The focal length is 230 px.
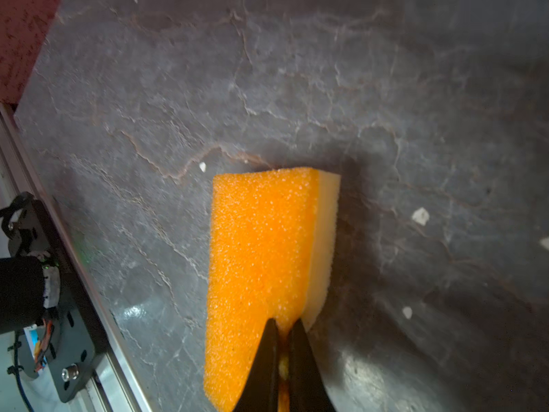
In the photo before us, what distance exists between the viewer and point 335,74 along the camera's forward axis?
5.29 inches

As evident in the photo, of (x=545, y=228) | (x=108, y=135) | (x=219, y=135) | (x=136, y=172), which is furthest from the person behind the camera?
(x=108, y=135)

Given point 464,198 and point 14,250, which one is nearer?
point 464,198

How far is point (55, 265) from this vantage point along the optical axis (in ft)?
0.76

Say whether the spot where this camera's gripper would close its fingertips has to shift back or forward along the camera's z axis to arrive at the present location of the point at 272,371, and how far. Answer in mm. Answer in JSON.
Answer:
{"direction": "back", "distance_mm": 27}

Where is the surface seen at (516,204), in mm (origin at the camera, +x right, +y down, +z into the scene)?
(104, -1, 96)

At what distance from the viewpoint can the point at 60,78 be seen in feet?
0.92

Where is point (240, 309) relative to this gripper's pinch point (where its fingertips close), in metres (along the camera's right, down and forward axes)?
(-0.017, -0.004, 0.012)

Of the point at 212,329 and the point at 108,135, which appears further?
the point at 108,135

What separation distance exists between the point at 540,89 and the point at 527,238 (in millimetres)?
60

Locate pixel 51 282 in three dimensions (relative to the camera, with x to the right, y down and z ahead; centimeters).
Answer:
(-20.4, 6.6, 21.9)

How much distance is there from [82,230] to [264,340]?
0.24 m

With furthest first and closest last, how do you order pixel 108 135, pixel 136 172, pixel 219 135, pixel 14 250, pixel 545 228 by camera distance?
pixel 14 250 > pixel 108 135 > pixel 136 172 > pixel 219 135 > pixel 545 228

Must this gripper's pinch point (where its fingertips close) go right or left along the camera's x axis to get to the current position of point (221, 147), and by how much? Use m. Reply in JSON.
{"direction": "left", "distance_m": 0.039}

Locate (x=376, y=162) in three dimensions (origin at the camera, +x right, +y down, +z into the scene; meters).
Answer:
(0.054, -0.022, 0.122)

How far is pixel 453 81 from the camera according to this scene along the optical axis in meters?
0.11

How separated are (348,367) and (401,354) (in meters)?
0.03

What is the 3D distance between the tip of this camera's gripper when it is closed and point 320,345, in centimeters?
4.6

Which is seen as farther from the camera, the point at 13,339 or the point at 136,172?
the point at 13,339

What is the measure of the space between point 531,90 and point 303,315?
0.13 metres

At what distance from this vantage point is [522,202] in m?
0.10

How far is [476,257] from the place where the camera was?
101 millimetres

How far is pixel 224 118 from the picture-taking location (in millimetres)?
168

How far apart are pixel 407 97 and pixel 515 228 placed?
73 mm

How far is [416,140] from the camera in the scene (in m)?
0.11

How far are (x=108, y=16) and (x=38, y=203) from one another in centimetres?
21.0

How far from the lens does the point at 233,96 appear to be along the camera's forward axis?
16.6 centimetres
